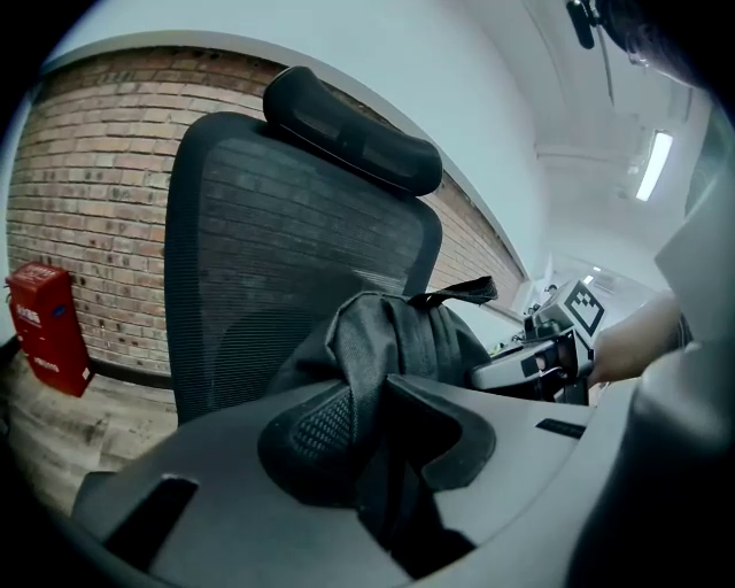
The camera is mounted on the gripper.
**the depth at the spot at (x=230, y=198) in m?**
0.172 m.

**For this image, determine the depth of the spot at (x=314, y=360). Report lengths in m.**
0.098 m.

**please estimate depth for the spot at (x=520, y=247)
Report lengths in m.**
1.588 m.

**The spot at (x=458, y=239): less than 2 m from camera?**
Yes.

